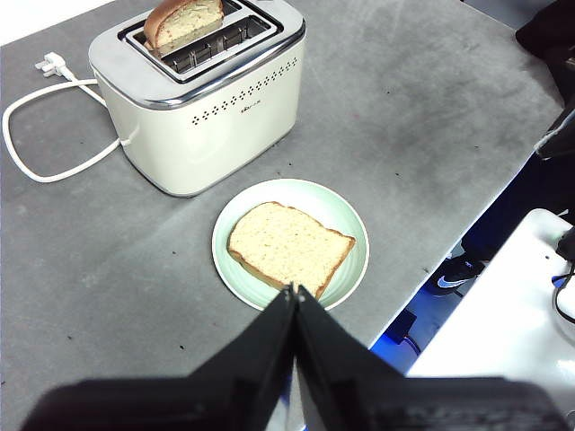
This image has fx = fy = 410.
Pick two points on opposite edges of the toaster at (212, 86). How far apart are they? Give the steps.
Real span ≈ 25.5 cm
Edges: (114, 125), (303, 52)
Apparent span = √((303 − 114)² + (125 − 52)²) = 203 px
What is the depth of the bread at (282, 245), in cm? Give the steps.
Real span ≈ 14.2 cm
Edges: (237, 223), (334, 272)
Apparent span = √((334 − 237)² + (272 − 223)²) = 109 px
Depth = focal length × real span / apparent span = 410 × 14.2 / 109 = 53.4 cm
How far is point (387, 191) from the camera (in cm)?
60.7
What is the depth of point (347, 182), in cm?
60.9
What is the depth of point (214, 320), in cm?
48.6
